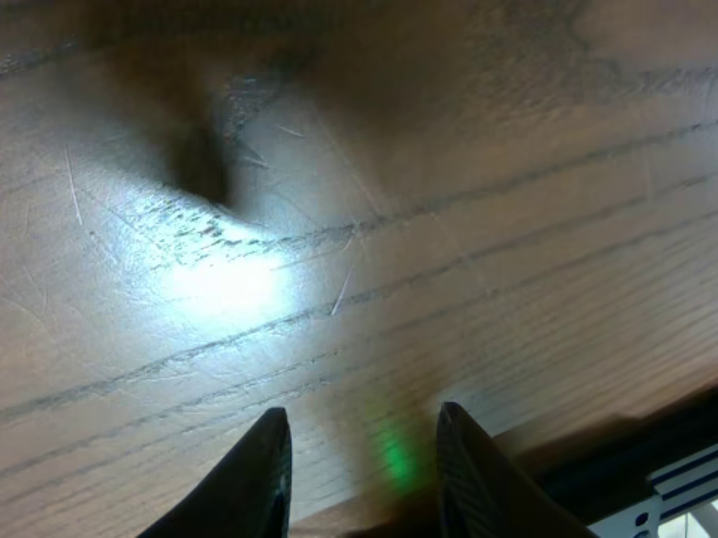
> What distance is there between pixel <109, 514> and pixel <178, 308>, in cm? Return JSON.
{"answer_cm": 8.8}
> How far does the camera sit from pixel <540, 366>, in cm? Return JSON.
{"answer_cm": 17.9}
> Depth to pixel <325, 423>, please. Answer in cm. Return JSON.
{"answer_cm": 16.5}
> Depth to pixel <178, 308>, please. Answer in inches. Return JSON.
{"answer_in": 5.0}
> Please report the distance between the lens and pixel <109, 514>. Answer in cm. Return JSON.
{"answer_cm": 16.2}
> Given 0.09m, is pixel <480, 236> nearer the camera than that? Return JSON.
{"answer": false}
